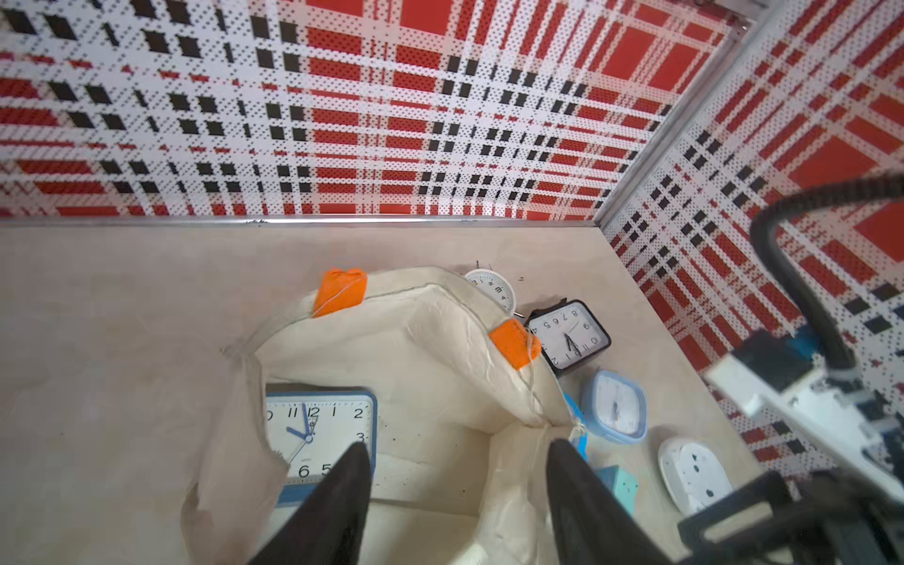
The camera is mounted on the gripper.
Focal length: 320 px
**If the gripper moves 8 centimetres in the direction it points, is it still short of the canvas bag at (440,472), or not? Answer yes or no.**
Yes.

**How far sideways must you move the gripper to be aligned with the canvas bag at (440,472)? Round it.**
Left 2 centimetres.

